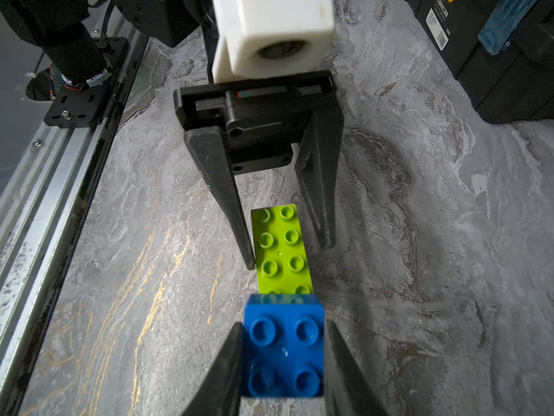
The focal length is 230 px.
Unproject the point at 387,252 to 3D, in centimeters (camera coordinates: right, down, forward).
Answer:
(12.2, 4.6, 25.3)

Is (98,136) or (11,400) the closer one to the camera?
(11,400)

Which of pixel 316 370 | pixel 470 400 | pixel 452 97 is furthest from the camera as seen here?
pixel 452 97

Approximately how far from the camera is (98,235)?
270 mm

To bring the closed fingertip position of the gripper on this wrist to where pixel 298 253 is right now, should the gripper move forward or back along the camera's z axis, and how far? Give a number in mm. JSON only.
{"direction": "forward", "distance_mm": 50}

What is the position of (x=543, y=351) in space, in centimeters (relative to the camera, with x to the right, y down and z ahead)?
(25.1, 12.5, 21.1)

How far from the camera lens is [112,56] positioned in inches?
15.84

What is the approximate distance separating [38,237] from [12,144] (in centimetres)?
15.9

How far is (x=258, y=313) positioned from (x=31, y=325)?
274 mm

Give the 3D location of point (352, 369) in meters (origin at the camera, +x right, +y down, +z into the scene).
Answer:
(0.023, 0.045, 0.069)

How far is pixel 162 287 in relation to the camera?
24.2 centimetres

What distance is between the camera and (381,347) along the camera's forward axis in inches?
8.48

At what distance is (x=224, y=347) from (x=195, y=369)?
0.17 meters

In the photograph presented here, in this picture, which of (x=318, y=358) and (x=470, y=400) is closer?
(x=318, y=358)

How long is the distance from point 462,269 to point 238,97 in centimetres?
27.5

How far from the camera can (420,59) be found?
401 mm

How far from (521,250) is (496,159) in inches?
4.78

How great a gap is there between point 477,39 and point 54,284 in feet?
2.00

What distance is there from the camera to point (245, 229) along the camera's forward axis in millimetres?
149

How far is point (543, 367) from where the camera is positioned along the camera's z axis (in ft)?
0.68

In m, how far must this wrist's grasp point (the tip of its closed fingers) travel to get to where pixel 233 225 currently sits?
0.07

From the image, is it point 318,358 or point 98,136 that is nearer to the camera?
point 318,358

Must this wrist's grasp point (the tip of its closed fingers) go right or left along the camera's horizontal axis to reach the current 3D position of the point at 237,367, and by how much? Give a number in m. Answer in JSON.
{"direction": "left", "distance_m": 0.017}

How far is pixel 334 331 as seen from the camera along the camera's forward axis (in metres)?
0.09

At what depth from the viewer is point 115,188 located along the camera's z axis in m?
0.30

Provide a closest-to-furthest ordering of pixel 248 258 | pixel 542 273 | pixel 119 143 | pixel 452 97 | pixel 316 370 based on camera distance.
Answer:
1. pixel 316 370
2. pixel 248 258
3. pixel 542 273
4. pixel 119 143
5. pixel 452 97

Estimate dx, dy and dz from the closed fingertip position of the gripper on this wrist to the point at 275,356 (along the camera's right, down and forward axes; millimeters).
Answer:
(-5, 3, -7)
